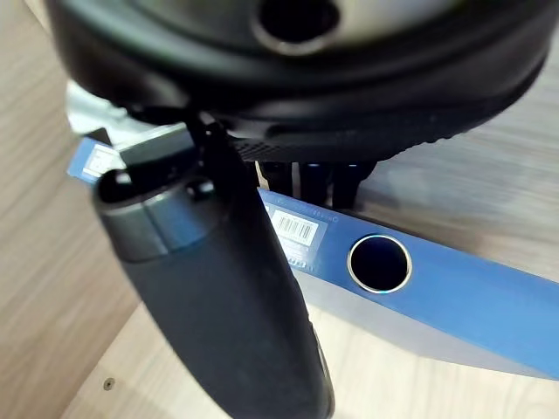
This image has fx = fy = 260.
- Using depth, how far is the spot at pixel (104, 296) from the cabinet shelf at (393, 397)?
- 33 centimetres
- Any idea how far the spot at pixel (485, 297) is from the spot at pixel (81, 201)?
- 31 centimetres
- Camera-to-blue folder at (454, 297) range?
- 12 centimetres
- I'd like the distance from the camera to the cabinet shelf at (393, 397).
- 24 centimetres
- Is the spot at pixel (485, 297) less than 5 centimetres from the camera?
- no
